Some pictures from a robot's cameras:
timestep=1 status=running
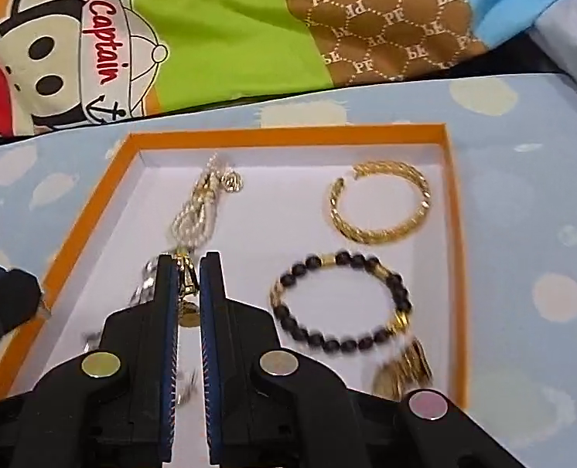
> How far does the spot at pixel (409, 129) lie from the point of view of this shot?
0.269 m.
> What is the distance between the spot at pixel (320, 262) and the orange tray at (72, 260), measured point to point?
0.137 m.
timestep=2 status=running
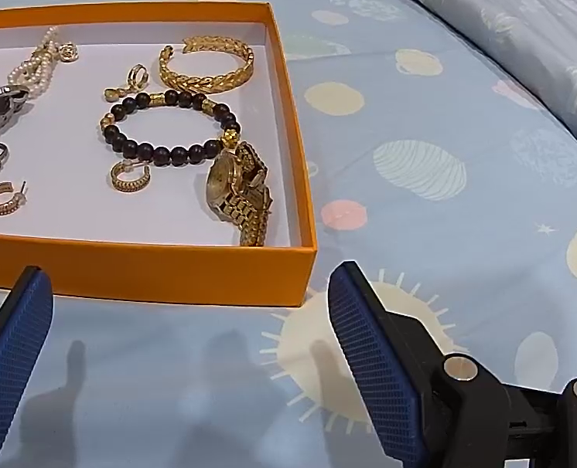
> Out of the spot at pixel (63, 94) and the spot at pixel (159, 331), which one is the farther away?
The spot at pixel (63, 94).
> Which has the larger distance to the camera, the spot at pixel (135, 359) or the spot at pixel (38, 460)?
The spot at pixel (135, 359).
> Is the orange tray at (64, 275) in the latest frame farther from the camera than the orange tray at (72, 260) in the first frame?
No.
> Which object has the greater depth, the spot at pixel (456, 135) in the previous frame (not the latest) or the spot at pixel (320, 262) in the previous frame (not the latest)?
The spot at pixel (456, 135) in the previous frame (not the latest).
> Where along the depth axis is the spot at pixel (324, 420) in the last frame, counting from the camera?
0.144 m.
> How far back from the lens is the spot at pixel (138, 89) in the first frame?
0.395 m.
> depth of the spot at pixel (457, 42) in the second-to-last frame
0.338 m.
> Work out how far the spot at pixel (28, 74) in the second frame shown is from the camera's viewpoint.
0.246 m.
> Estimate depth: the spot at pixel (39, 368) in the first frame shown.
0.219 m.
